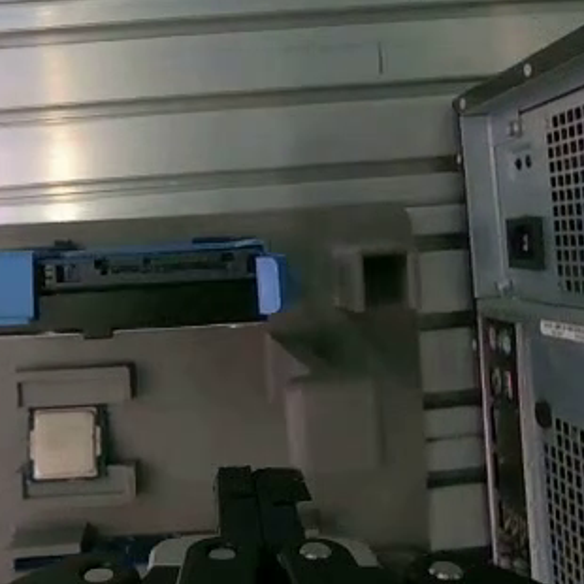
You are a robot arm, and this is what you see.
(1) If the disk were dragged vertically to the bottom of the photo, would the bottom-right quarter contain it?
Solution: no
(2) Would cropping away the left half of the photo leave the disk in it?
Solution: no
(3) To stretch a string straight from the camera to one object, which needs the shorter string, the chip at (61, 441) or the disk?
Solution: the disk
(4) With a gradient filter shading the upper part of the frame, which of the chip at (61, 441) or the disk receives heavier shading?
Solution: the disk
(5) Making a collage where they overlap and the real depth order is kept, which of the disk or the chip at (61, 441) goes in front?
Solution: the disk
